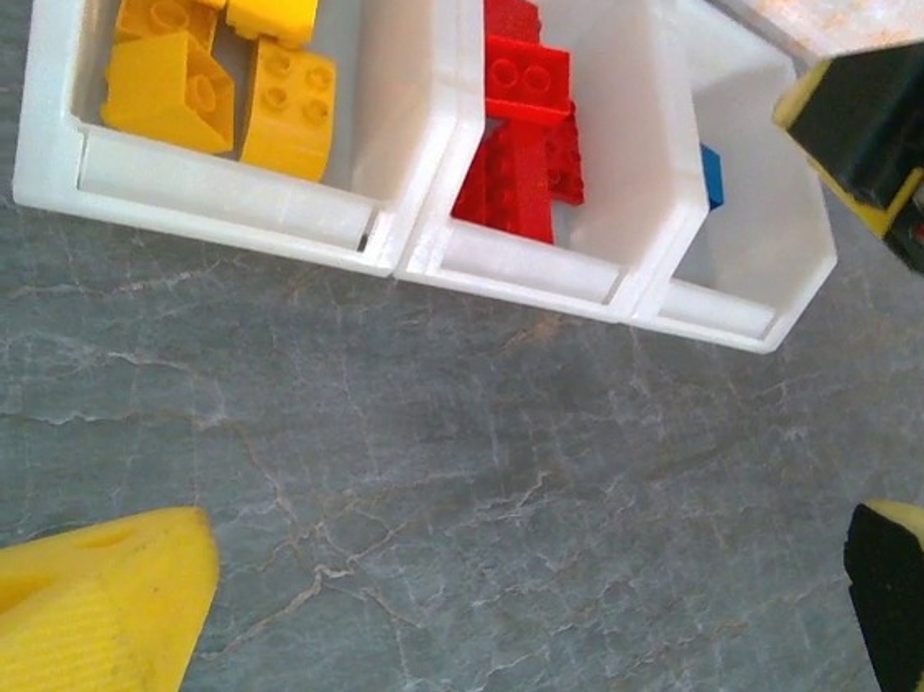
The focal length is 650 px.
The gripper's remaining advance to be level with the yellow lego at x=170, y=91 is 15.7 cm.
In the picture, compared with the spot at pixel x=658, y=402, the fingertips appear lower.
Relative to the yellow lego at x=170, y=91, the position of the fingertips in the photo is lower.
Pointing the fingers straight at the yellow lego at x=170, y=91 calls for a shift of 12.2 cm to the left and 4.1 cm up.
